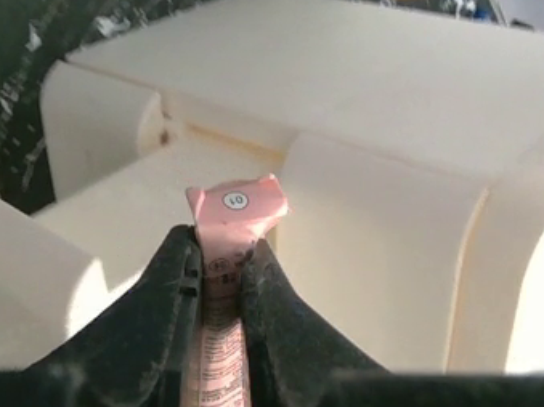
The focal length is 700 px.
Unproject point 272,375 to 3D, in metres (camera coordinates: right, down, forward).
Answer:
(0.000, 0.018, 0.075)

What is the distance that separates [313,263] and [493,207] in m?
0.076

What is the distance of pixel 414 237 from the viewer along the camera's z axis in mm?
239

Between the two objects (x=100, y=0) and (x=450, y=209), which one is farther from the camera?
(x=100, y=0)

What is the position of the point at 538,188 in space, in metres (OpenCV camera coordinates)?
(0.086, -0.005, 0.228)

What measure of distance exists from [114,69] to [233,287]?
23.4 centimetres

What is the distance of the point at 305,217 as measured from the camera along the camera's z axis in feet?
0.881

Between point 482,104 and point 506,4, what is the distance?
2.022 ft

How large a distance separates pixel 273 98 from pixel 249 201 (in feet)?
0.554

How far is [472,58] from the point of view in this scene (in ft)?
1.070

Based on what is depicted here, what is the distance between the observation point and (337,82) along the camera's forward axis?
308 mm

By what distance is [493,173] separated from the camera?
0.235 meters

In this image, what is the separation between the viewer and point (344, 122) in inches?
10.77

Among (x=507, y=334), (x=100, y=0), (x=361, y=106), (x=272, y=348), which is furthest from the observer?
(x=100, y=0)

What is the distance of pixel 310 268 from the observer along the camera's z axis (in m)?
0.276

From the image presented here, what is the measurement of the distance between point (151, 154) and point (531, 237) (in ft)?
0.534

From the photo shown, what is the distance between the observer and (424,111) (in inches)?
10.93

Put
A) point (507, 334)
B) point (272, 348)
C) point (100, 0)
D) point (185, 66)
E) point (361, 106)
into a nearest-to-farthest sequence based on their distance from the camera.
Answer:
point (272, 348) < point (507, 334) < point (361, 106) < point (185, 66) < point (100, 0)

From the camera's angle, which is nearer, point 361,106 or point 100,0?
point 361,106

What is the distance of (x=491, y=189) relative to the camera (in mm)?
231

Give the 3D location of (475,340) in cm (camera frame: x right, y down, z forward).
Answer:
(6.8, 4.6, 24.0)

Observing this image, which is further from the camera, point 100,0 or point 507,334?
point 100,0

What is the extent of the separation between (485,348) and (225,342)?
13.8cm
